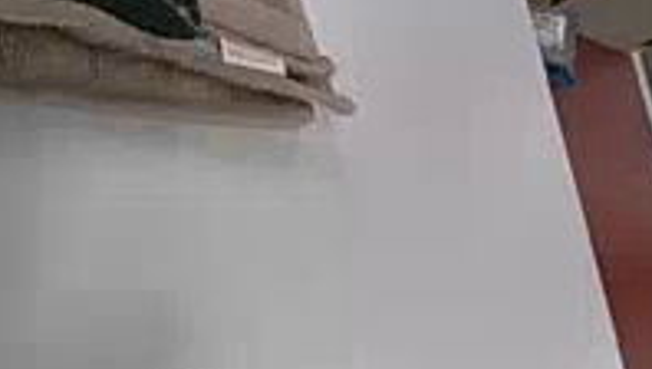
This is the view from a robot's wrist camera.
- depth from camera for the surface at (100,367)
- 24.8 centimeters
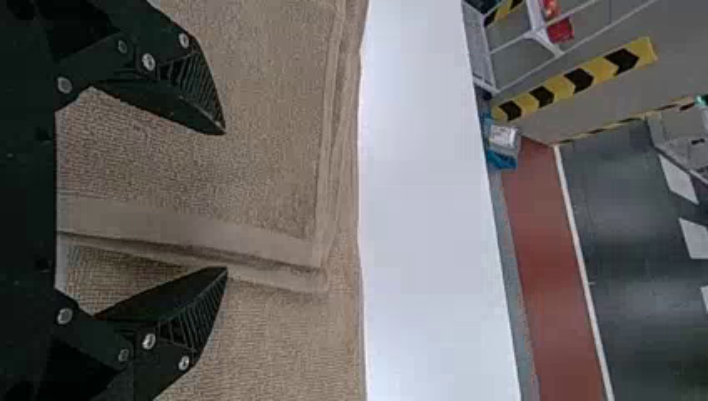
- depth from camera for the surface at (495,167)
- 210.5 centimeters
